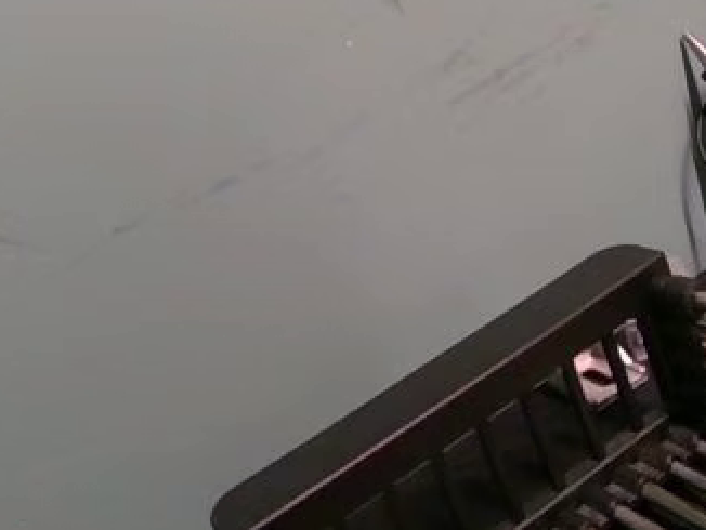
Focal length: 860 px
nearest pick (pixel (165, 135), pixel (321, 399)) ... Pixel (165, 135).
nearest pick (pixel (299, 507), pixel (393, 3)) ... Pixel (299, 507).
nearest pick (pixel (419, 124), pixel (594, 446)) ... Pixel (594, 446).
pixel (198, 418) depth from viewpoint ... 41.7 cm.
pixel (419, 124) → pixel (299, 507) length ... 20.1 cm.
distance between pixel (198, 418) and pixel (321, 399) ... 6.4 cm.
